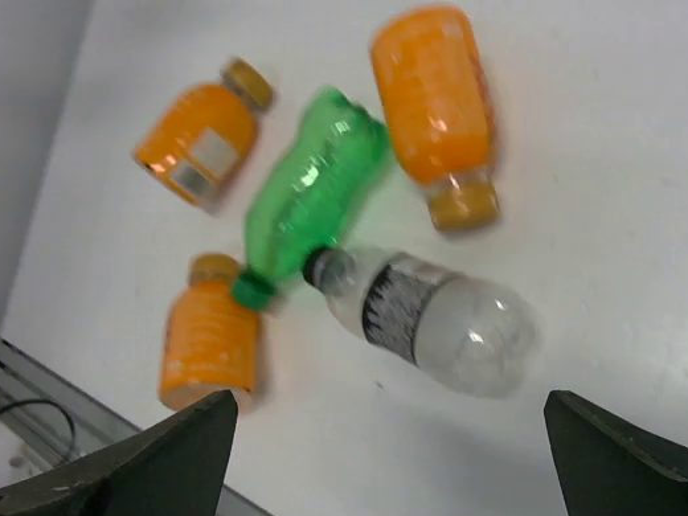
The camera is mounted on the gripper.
Input: To make the green plastic bottle at (304,205)'s bounding box enclose the orange bottle at (425,58) as well, do you extend it on the left or right side?
(1) right
(2) left
Output: 1
Input: Suppose someone rolled the orange bottle at (425,58) directly at the yellow cap at (252,85). Would it head toward the left or right of the photo?
(1) right
(2) left
Output: 2
